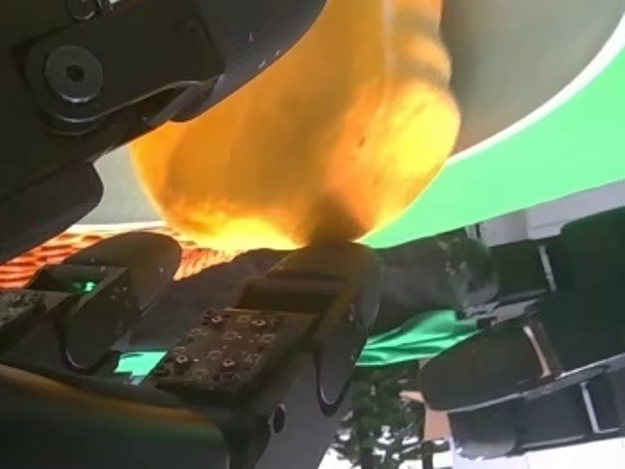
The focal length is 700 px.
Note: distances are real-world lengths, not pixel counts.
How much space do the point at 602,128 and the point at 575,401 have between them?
0.236m

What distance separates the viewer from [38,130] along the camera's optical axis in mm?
78

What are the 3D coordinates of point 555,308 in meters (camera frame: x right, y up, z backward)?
(0.089, -0.027, -0.268)

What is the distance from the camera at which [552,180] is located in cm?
59.7

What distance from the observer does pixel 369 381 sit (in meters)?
4.671

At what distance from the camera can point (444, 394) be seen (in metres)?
0.275

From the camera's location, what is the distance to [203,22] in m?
0.093

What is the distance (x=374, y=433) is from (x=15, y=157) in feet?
15.764

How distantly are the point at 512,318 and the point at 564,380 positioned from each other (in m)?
0.029

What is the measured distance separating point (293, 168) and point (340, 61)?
24 millimetres

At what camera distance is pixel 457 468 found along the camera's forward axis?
284.2 centimetres

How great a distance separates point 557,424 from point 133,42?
25.2 cm

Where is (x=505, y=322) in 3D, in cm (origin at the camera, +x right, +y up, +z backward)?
(7.3, -3.4, -27.6)

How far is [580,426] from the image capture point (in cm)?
28.5

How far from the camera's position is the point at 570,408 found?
0.936 feet

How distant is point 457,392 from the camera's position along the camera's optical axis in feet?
0.895

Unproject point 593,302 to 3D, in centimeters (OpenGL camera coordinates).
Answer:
(10.1, -2.5, -26.4)
